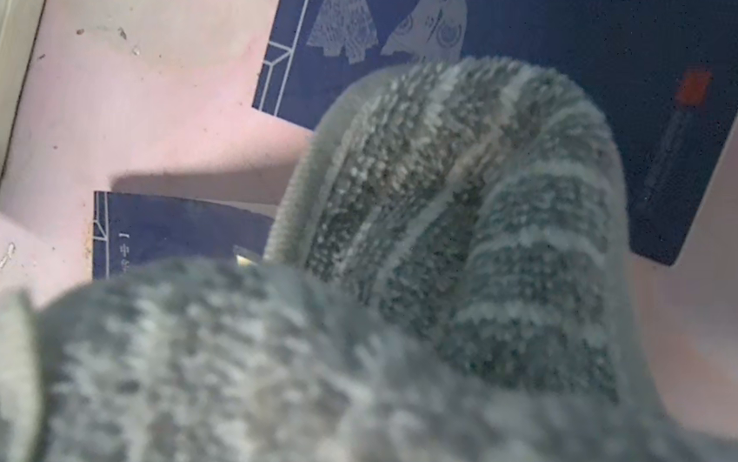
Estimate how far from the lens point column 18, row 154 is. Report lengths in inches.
9.8
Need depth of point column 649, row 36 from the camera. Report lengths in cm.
14.0
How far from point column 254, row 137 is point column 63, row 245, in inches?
3.9
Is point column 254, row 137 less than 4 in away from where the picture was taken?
No.
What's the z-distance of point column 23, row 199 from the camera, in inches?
9.7
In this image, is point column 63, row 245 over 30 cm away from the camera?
No.
